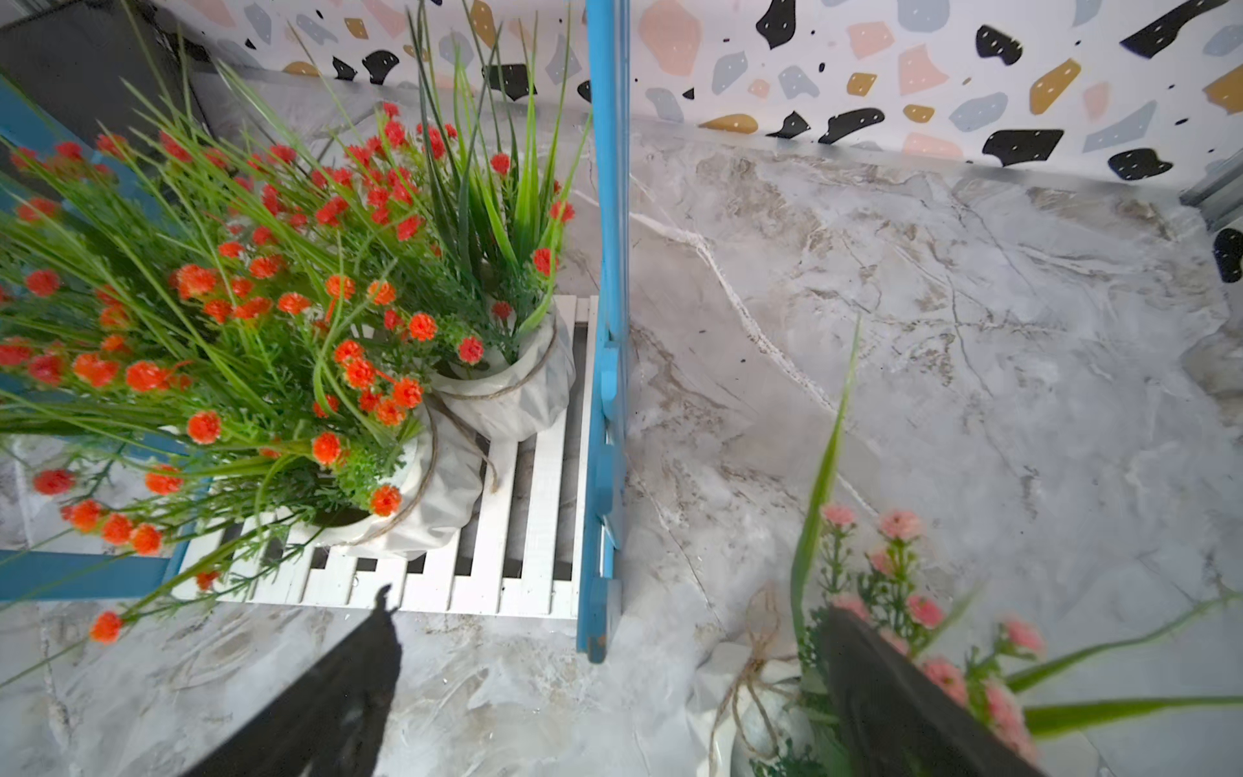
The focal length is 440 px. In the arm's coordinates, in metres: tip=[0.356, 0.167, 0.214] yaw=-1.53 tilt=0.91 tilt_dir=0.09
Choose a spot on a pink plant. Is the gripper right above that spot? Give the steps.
Pink plant: pixel (759, 706)
Where the gripper would land: (632, 618)
Offset right in the image ≈ 0.056 m
Offset up in the image ≈ -0.030 m
Image right, in the arm's axes = (cos(yaw), sin(yaw)) = (cos(-1.53), sin(-1.53)) = (0.041, -0.999)
Image up, in the arm's axes = (-sin(yaw), cos(yaw)) = (0.999, 0.041)
Move = offset right × image right + offset up × image up = 0.056 × (0.041, -0.999) + (-0.030) × (0.999, 0.041) = (-0.028, -0.057) m
Target = tip + move = (0.356, 0.167) + (-0.028, -0.057) = (0.328, 0.110) m
Distance to move = √((-0.028)² + (-0.057)²) = 0.064 m
Lined up (within 0.02 m)? 0.064 ≥ 0.02, so no
